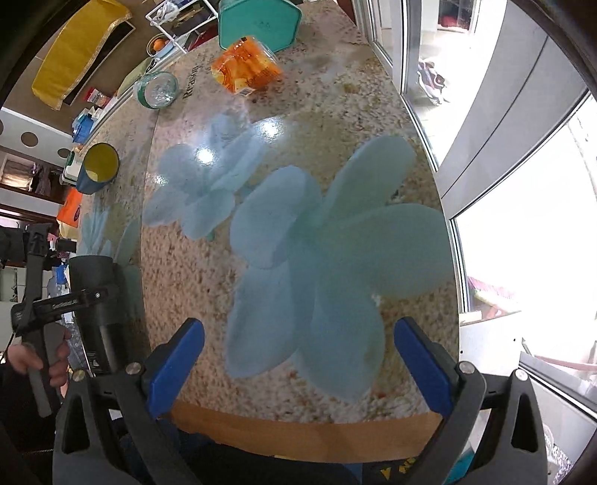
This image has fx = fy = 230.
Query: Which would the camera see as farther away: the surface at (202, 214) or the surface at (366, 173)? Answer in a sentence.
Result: Of the surface at (202, 214) and the surface at (366, 173), the one farther from the camera is the surface at (202, 214).
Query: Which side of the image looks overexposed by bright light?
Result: The right side
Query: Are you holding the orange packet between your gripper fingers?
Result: No
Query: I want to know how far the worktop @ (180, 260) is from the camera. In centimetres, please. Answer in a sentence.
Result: The worktop @ (180, 260) has a depth from the camera of 20.9 cm.
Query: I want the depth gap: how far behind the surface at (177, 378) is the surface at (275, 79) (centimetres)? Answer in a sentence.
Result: Measured from the camera, the surface at (275, 79) sits behind the surface at (177, 378) by 12.3 cm.
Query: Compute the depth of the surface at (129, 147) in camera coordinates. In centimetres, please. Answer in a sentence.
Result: From where the picture was taken, the surface at (129, 147) is about 28.0 cm away.
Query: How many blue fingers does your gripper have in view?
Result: Two
